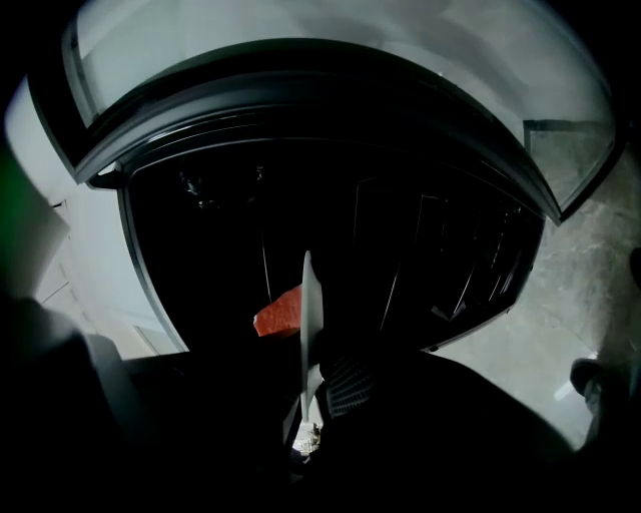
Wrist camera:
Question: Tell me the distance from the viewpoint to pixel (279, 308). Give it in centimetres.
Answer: 14.8 centimetres

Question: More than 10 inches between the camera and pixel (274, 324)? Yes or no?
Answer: no

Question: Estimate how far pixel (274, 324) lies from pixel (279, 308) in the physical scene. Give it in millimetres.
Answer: 17 millimetres

